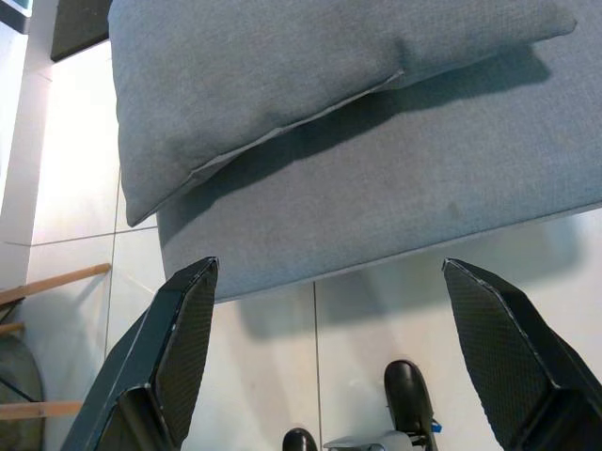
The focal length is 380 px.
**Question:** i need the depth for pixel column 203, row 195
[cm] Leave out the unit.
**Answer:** 42.6

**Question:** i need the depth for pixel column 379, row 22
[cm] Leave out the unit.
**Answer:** 27.8

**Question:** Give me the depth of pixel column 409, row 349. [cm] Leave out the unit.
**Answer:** 66.7

